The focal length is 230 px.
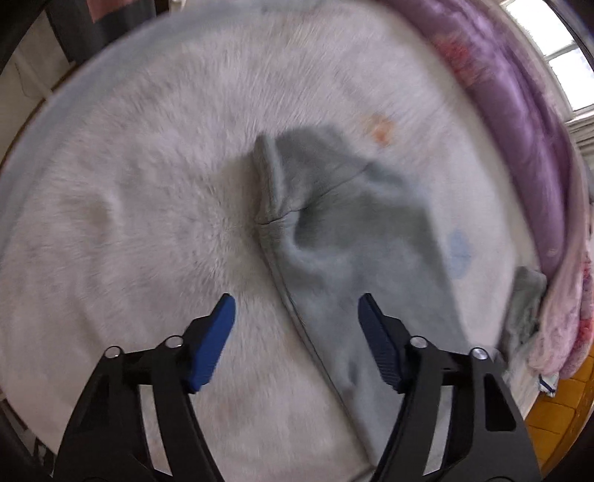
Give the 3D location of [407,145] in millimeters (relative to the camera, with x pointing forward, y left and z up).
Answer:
(165, -93, 80)

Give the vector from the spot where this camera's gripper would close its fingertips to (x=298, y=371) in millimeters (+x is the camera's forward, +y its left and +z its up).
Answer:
(3, -1, -54)

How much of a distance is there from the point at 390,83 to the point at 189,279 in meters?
0.23

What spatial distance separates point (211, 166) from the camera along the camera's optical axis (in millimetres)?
124

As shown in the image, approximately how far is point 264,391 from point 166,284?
0.09 m

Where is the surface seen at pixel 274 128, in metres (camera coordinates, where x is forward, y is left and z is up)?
(0.135, 0.014, 0.072)

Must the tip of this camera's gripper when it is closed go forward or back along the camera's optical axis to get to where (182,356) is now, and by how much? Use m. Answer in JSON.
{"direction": "back", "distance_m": 0.067}

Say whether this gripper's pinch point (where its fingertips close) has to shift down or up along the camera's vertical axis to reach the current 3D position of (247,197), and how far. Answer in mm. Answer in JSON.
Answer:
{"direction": "up", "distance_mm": 60}

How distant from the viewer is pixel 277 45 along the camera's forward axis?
13.5 cm

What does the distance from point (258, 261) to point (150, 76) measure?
15.9cm

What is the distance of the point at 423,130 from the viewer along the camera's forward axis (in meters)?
0.17

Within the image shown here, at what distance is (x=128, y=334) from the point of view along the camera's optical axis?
102 millimetres

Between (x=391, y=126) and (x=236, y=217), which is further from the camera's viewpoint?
(x=391, y=126)

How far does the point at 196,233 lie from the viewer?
121 millimetres

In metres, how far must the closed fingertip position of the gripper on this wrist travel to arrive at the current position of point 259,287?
0.02

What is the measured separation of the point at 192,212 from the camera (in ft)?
0.40

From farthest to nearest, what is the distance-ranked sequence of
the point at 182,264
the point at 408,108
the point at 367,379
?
1. the point at 408,108
2. the point at 367,379
3. the point at 182,264

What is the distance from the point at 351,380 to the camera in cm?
14.0

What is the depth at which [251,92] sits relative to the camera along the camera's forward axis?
5.14 inches

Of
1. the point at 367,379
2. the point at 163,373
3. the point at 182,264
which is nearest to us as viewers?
the point at 163,373

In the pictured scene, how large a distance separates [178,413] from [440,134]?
0.27m

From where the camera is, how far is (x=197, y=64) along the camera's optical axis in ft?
0.39

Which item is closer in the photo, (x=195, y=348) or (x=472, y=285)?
(x=195, y=348)

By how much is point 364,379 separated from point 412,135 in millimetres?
206

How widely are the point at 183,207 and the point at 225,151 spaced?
4.2cm

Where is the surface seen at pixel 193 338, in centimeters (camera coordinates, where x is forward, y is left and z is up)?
(7.4, 3.9, -3.8)

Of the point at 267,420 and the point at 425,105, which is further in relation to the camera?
the point at 425,105
